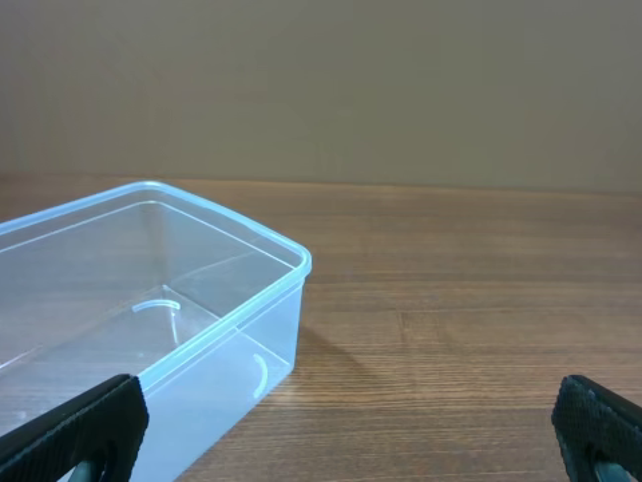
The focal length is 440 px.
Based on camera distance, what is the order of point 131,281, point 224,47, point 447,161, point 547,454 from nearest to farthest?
point 547,454 → point 131,281 → point 224,47 → point 447,161

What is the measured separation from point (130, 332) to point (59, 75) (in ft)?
1.227

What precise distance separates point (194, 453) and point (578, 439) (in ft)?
0.753

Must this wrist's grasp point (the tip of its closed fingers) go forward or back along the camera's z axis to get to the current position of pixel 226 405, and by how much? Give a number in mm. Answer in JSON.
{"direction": "forward", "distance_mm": 163}

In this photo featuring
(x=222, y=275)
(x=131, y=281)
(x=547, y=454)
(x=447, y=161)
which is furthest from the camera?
(x=447, y=161)

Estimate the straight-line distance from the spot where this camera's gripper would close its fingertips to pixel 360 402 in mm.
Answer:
218

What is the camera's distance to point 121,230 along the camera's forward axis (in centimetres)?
33.7

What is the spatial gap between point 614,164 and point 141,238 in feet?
2.100

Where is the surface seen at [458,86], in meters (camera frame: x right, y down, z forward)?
(0.178, -0.201, 0.552)

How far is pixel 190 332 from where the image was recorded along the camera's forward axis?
0.353 metres

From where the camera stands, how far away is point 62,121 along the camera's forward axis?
1.890ft

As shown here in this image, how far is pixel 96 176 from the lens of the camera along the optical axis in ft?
1.996

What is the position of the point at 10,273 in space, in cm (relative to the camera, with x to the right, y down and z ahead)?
(-19.8, 2.1, 29.0)

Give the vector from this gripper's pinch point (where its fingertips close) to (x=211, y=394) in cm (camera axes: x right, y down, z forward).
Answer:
(-6.4, 4.8, 14.1)

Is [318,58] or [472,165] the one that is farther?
[472,165]

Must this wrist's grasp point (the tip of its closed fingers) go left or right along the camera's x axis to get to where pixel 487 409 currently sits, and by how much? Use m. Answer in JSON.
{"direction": "right", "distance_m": 0.109}

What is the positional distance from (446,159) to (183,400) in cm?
49.8

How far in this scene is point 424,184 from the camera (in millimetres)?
623

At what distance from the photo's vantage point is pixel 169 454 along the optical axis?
23.4 centimetres

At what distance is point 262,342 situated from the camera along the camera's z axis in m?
0.254

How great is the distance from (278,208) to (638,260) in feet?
1.391

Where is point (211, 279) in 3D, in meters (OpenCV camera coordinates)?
(-0.084, 0.030, 0.345)

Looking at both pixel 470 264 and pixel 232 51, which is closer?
pixel 470 264

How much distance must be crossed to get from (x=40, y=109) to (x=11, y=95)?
0.109ft

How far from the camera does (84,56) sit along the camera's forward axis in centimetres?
53.6

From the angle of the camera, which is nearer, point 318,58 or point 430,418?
point 430,418

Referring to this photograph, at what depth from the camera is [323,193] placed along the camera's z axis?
0.583m
